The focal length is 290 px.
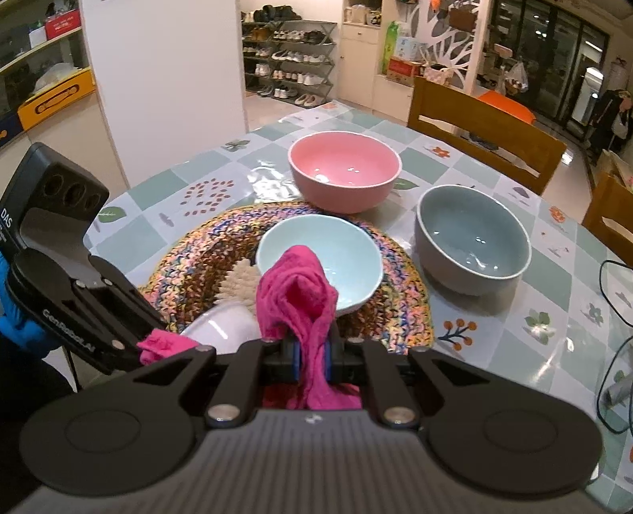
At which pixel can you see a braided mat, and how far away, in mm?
[197, 268], 344 mm

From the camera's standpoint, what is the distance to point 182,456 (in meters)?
0.038

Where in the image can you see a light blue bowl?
[328, 257]

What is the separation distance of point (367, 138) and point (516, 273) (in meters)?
0.297

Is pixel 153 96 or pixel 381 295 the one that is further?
pixel 153 96

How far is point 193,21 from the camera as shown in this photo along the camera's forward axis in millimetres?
1032

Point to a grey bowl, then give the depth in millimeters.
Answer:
(471, 241), 371 millimeters

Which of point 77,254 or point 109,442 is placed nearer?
point 109,442

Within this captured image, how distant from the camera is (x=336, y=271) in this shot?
1.067 feet

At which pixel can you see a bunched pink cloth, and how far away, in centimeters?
(296, 293), 12.1 centimeters

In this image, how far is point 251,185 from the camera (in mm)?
469

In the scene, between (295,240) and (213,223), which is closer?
(295,240)

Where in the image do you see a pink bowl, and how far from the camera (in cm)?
(343, 174), 45.1 cm

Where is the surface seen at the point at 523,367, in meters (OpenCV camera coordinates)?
(0.247, 0.131, 0.274)

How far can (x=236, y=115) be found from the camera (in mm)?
1641

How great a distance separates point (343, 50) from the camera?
2.169m

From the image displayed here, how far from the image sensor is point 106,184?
1.222 m

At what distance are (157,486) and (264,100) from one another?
3217 mm

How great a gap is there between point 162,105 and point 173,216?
1213 mm

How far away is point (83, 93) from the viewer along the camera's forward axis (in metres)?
0.844

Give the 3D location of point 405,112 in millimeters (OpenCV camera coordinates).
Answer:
(755, -1212, 2227)

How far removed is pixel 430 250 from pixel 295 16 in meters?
2.878
